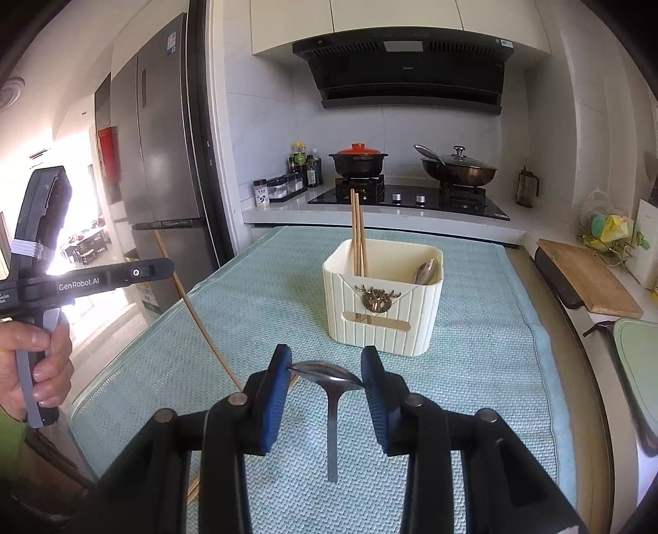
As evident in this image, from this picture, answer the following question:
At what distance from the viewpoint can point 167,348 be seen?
1.302 ft

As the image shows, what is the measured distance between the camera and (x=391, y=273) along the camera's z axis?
1.374 feet

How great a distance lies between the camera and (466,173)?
73.7 centimetres

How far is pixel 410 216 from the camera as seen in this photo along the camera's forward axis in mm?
729

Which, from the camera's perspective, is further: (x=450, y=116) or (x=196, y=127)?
(x=450, y=116)

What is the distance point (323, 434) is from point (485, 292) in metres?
0.43

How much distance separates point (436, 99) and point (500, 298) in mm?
969

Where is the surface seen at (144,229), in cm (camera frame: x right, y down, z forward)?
(-108.0, -33.2, 120.7)

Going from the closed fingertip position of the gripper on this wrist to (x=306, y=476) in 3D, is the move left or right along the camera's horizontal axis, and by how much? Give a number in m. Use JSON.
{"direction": "left", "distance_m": 0.020}

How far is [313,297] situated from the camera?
50.5cm

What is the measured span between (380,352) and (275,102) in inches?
47.87

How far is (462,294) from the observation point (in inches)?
18.35

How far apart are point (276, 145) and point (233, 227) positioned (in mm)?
492

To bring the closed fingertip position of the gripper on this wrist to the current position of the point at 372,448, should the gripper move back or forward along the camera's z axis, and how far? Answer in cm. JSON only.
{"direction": "forward", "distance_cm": 10.8}

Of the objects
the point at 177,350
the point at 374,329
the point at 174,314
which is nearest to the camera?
the point at 374,329

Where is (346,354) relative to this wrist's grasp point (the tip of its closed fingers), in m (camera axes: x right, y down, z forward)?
(0.032, 0.068, 0.240)

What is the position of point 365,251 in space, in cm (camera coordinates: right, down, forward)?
(6.6, -5.4, 41.0)

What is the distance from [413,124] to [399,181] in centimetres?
32.1

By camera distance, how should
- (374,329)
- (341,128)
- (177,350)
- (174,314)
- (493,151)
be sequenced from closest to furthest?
(374,329) < (177,350) < (174,314) < (493,151) < (341,128)

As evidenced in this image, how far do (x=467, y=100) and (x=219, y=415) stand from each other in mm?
1331

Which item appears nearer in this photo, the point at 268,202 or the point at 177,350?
the point at 177,350

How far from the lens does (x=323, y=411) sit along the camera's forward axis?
287mm

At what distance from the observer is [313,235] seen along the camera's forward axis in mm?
793

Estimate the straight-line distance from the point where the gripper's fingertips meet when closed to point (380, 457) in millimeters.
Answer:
192

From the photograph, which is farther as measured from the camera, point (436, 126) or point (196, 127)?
point (436, 126)

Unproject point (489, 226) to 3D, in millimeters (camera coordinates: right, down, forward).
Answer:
(500, -177, 640)

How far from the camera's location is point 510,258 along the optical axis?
22.77 inches
